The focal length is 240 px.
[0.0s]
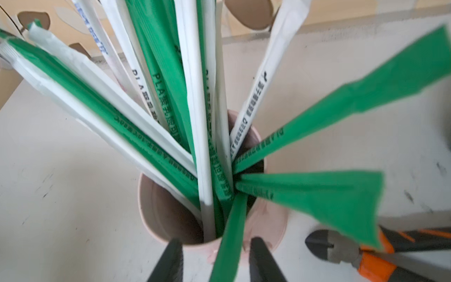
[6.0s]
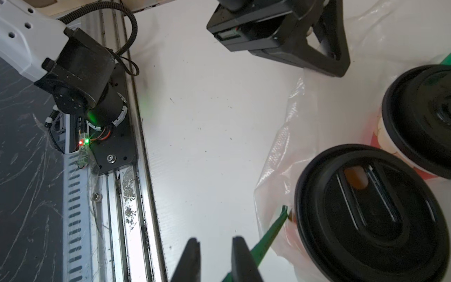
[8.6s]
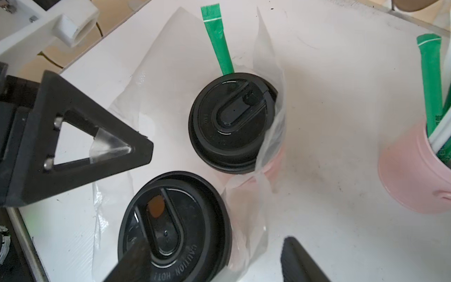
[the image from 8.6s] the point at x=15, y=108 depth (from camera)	11.6 cm.
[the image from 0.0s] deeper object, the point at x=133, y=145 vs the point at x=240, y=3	The point at x=240, y=3.
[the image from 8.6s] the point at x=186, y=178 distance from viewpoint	19.2 cm.
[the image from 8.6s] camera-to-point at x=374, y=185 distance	34.1 cm.
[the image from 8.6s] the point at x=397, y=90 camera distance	39.0 cm.
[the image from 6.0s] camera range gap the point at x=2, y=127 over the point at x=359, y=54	21.0 cm.
